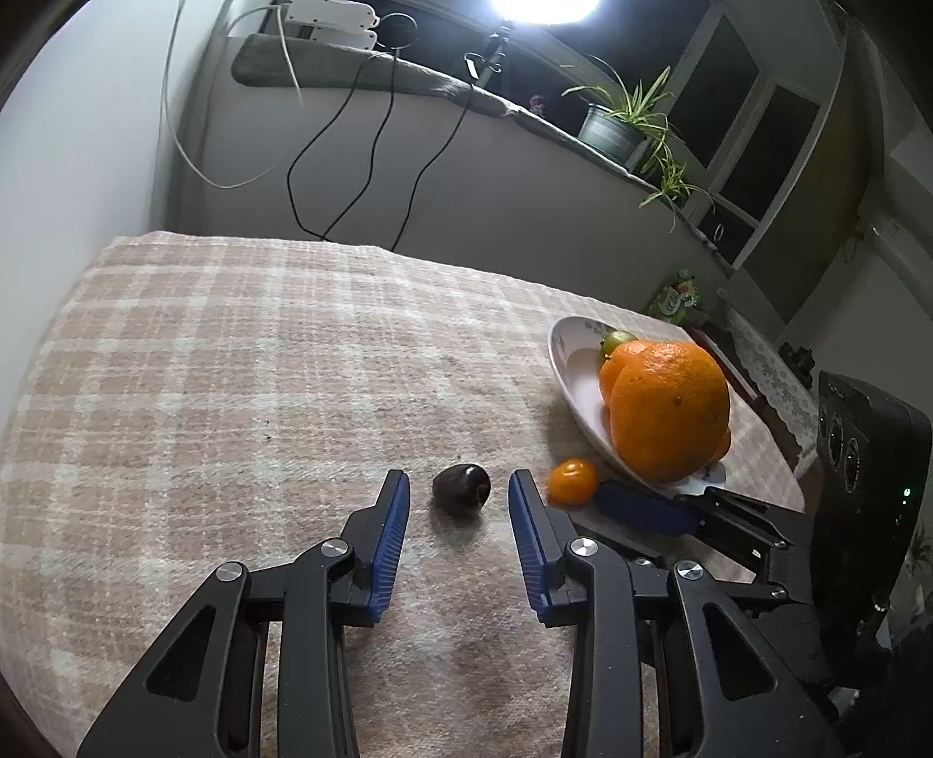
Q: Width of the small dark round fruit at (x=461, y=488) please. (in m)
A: 0.025 meters
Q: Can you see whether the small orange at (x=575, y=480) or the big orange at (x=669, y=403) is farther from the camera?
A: The small orange
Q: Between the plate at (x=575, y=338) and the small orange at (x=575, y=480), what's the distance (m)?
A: 0.131 meters
